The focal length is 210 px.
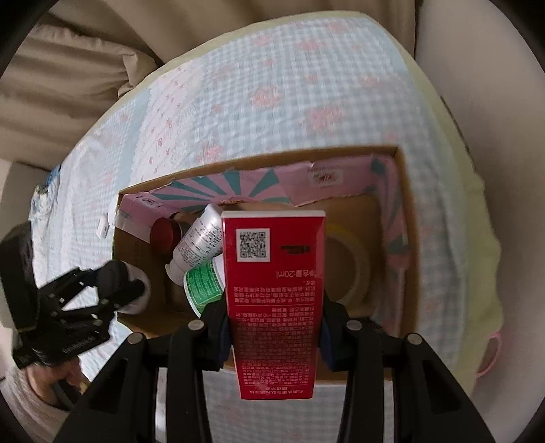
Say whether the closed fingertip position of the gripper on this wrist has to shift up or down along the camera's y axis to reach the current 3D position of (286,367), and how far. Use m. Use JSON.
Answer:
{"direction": "down", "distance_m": 0.024}

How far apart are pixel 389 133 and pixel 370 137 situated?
0.084 ft

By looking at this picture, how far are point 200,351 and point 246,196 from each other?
6.79 inches

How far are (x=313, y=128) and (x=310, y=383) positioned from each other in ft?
0.84

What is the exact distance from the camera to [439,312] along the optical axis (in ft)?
0.53

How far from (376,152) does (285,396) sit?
15.9 centimetres

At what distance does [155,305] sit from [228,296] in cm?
23.5

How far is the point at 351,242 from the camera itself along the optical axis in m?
0.17

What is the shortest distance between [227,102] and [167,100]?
18.5 cm

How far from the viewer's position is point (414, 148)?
18.9 centimetres

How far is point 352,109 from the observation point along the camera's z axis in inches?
8.57

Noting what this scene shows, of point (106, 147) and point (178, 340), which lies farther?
point (106, 147)

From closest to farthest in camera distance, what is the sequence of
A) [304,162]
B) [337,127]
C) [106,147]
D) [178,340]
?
[178,340], [304,162], [337,127], [106,147]

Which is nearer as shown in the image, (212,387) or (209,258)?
(209,258)

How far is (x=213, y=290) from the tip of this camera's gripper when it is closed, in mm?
74

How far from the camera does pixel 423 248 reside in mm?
180

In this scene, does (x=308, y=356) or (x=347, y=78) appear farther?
(x=347, y=78)

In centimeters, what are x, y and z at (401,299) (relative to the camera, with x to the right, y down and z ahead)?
(8.5, 4.4, 11.4)

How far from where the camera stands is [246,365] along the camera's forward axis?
8.1cm

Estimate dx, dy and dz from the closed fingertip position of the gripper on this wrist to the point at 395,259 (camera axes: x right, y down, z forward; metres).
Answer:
(0.091, -0.017, 0.006)

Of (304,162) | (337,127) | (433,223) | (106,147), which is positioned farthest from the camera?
(106,147)

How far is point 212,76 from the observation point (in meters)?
0.31

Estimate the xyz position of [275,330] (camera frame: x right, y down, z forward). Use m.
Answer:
(0.001, 0.040, 0.080)

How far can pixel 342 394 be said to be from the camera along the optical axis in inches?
7.13

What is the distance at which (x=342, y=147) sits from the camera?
5.09 inches

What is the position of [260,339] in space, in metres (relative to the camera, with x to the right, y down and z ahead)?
(-0.006, 0.045, 0.080)

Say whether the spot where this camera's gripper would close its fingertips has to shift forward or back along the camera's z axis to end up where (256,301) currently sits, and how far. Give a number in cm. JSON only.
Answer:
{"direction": "back", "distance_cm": 4.9}
